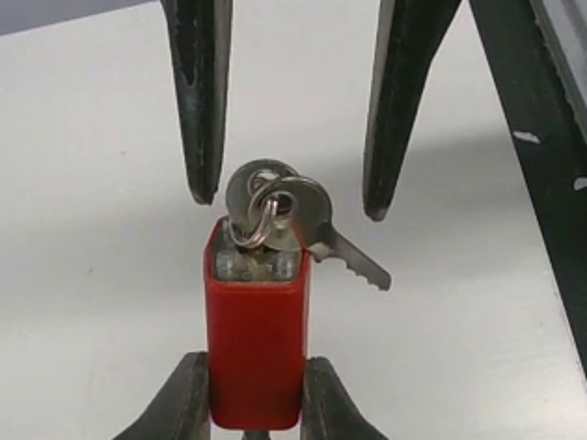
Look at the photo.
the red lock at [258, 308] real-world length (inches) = 1.2
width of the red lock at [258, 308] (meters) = 0.017
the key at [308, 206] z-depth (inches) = 5.1
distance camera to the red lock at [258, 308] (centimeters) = 12.2
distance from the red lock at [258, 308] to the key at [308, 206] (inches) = 0.8
